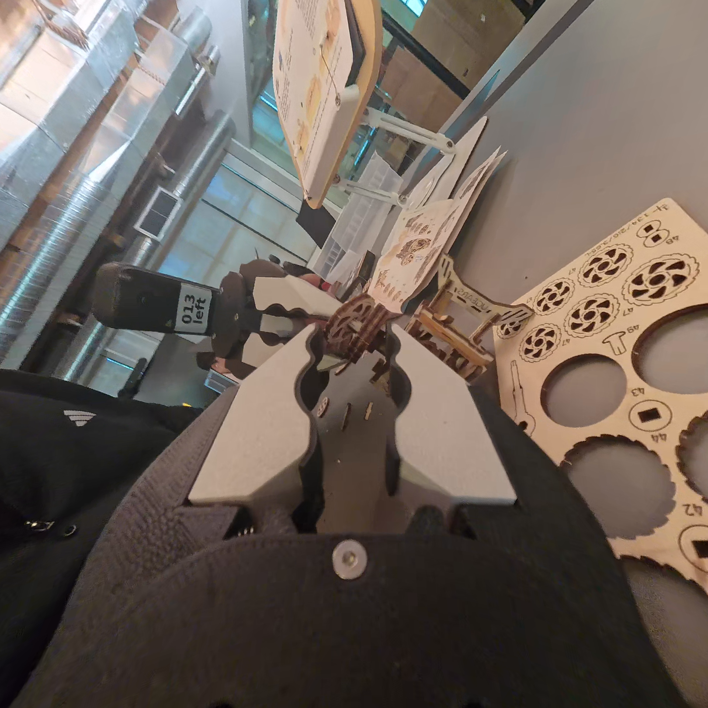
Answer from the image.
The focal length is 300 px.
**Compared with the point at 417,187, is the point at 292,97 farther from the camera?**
No.

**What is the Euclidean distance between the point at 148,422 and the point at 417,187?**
23.4 inches.

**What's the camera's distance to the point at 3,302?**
101.1 inches.

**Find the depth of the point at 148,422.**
13.6 inches.

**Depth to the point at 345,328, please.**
5.7 inches.

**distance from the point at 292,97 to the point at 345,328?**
22.1 inches.

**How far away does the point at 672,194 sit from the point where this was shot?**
5.1 inches.

